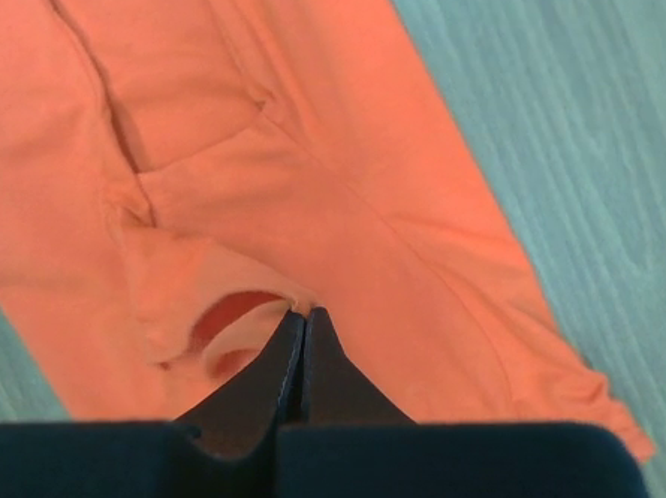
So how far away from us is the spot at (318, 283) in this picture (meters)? About 0.288 meters.
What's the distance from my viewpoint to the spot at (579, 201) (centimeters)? About 29.3 centimeters.
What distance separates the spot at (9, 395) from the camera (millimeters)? About 302 millimeters.
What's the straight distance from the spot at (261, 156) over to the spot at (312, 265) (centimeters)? About 5.7 centimeters.
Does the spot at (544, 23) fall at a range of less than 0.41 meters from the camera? Yes.
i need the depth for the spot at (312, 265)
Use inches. About 11.3 inches.
